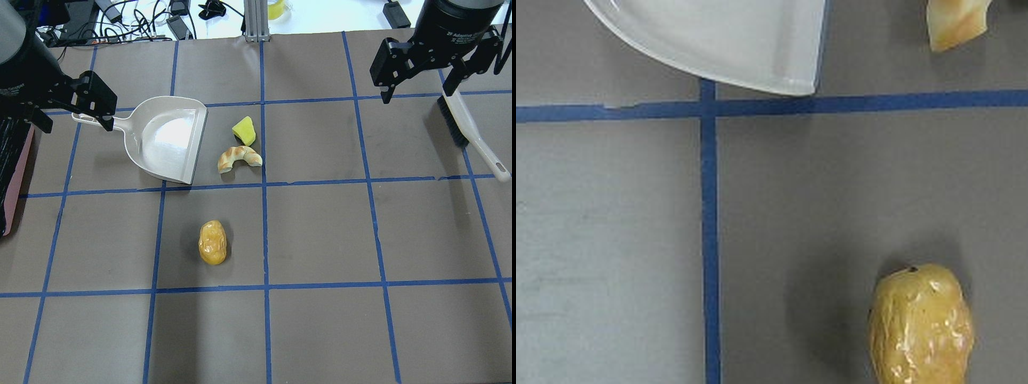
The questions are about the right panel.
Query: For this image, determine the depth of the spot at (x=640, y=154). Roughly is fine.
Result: 19 in from the camera.
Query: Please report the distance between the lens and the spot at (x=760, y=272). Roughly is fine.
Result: Roughly 20 in.
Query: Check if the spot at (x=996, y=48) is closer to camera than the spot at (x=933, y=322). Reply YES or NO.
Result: NO
